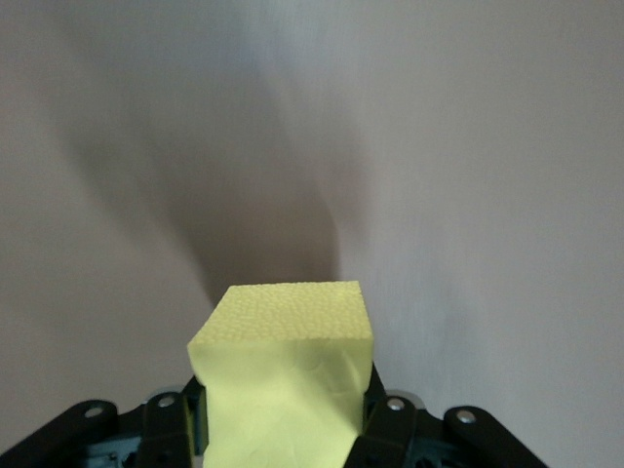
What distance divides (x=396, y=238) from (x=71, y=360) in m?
0.202

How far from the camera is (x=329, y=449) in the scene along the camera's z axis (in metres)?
0.124

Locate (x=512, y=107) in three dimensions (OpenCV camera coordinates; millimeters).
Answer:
(95, -63, 181)

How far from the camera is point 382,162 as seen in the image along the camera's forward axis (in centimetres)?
18.9

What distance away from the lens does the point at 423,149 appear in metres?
0.187

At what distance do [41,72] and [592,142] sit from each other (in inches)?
10.64

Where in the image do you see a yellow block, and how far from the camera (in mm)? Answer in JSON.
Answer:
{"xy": [287, 371], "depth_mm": 118}

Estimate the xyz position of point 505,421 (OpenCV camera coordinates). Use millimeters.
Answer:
(117, 113, 231)

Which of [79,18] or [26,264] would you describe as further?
[26,264]

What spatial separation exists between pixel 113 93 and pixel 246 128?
6.6 cm

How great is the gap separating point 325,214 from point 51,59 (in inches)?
5.92

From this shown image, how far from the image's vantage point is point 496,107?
0.595 ft

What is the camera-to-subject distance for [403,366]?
22.1 centimetres

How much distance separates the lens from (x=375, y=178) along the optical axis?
0.191 metres

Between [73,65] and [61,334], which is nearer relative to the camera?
[73,65]

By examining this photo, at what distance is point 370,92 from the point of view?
180 millimetres

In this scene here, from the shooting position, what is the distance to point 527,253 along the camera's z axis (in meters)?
0.201

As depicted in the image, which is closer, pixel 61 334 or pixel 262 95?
pixel 262 95
